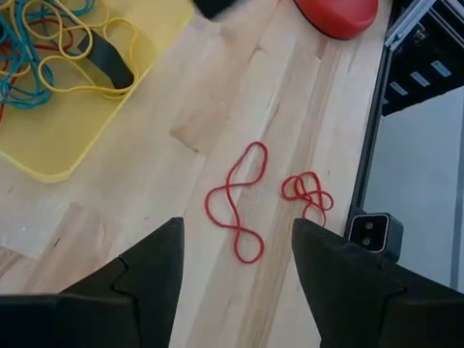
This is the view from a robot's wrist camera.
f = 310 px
Query: What is the two-direction offset between the gripper axis and the red disc seen at column 340, row 17?
Result: 16.0 cm right, 11.3 cm up.
Query: 72 cm forward along the gripper axis — would that still leave it short of the red disc seen at column 340, row 17?
Result: No.
Query: lateral delta fingertips to the yellow bin seen at column 44, row 136
Result: 14.5 cm left.
Query: How much distance separates the camera from the yellow bin seen at column 44, row 136?
Result: 25.2 cm.
